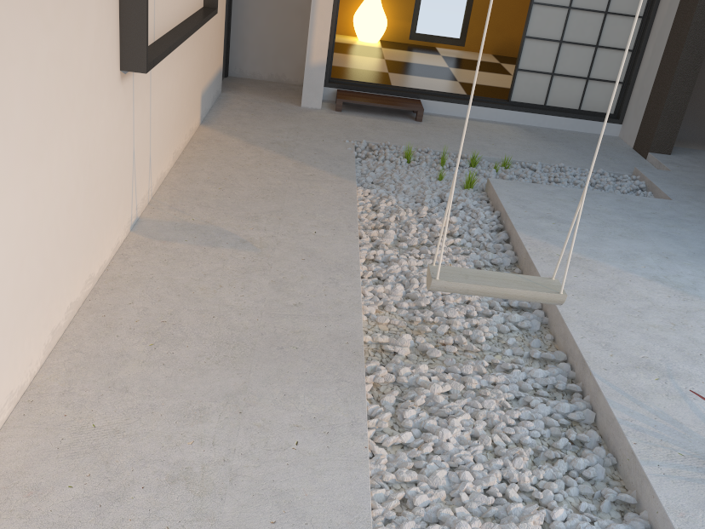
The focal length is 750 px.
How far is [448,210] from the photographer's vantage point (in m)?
2.46

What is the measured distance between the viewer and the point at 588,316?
3.18 m

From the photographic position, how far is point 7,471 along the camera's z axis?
1967 mm

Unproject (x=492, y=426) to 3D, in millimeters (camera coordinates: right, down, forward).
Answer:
(477, 551, 2544)

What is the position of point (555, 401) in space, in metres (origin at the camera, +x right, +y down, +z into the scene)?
(0.73, 0.49, 2.69)

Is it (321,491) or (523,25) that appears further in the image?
(523,25)

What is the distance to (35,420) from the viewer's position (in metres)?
2.17

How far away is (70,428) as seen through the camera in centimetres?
216

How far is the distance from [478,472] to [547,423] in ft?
1.44

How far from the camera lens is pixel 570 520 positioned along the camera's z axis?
213 centimetres

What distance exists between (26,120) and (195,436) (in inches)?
40.4

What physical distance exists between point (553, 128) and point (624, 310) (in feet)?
11.8

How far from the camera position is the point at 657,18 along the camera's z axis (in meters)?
6.16

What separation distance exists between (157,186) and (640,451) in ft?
9.04

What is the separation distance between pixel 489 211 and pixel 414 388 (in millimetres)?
1884

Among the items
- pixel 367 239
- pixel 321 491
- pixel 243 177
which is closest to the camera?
pixel 321 491

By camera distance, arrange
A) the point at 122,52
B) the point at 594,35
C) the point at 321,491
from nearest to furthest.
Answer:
the point at 321,491 → the point at 122,52 → the point at 594,35

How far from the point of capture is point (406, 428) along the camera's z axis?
8.11 feet

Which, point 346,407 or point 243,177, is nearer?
point 346,407

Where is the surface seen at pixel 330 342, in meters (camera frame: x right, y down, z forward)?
(-0.08, 0.30, 2.82)

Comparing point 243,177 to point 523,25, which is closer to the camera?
point 243,177

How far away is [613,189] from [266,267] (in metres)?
2.90

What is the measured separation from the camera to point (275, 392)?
2.47 m
